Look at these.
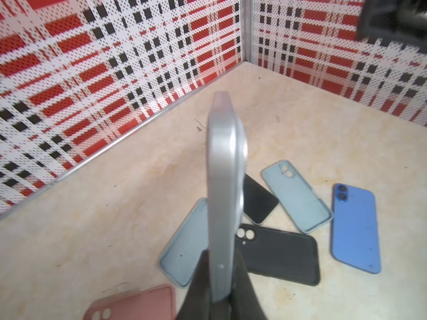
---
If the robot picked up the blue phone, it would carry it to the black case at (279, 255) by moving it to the left in the frame.
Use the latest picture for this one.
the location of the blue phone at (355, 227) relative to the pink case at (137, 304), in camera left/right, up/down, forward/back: 38.6 centimeters to the right, 11.3 centimeters up and 2.7 centimeters forward
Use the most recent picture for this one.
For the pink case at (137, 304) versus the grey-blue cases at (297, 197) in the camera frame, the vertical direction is down.
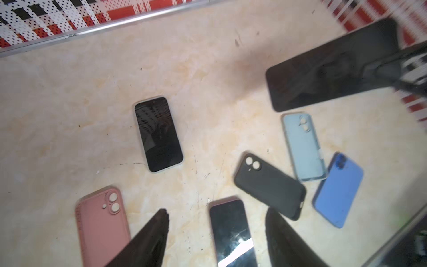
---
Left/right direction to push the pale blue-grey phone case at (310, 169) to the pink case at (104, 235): left.
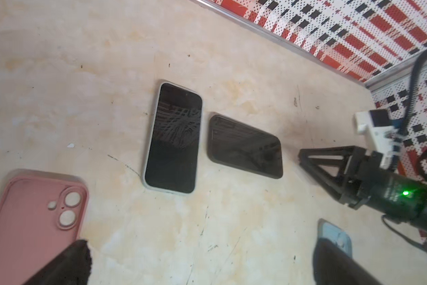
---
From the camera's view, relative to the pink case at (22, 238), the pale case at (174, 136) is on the right.
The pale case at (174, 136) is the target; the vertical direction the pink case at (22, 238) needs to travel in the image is up.
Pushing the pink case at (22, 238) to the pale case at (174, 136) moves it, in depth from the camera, farther
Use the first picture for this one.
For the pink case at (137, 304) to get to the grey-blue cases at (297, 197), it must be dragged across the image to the right.
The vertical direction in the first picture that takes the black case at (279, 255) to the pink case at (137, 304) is down.
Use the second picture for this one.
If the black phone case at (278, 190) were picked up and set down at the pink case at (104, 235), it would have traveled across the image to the left.
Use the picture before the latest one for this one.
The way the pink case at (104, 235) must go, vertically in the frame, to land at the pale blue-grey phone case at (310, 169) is up.
